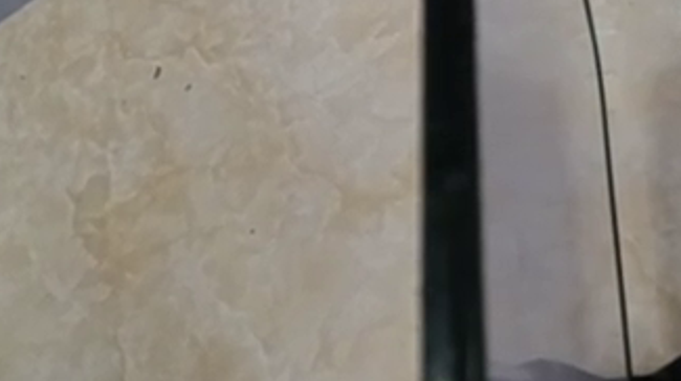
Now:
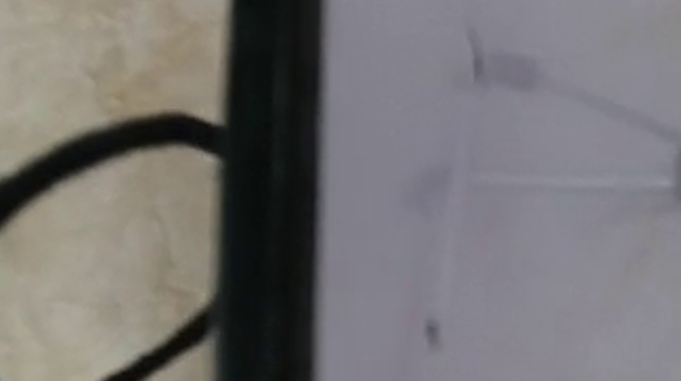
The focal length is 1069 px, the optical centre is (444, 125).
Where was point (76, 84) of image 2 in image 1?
[57, 205]
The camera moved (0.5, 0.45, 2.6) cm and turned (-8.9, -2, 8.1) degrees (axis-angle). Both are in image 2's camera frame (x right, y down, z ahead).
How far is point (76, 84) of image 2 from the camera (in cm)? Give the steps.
Same point in image 1: (57, 205)
Lens distortion: too large to triangulate
Depth ≈ 55.3 cm
